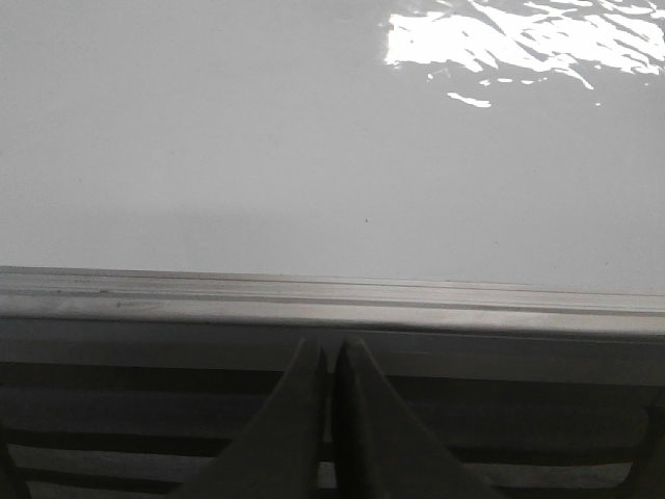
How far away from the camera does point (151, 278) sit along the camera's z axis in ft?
0.642

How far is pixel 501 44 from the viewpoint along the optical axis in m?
0.213

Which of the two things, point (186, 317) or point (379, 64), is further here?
point (379, 64)

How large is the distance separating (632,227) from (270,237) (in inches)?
5.64

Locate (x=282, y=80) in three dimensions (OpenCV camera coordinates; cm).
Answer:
(-2.1, -6.1, 21.0)

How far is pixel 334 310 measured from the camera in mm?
190

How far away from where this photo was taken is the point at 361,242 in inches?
8.02

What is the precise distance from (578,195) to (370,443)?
167 mm

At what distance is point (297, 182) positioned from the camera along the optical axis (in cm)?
20.6

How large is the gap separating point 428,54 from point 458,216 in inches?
2.68

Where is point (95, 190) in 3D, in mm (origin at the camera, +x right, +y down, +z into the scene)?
(-94, -15, 205)

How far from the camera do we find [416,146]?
20.8 centimetres

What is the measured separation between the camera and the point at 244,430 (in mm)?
77

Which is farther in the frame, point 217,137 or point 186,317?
point 217,137

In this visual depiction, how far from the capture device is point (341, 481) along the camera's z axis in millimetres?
97

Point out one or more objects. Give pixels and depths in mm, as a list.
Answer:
- rail (333, 306): 192 mm

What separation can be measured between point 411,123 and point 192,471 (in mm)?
156
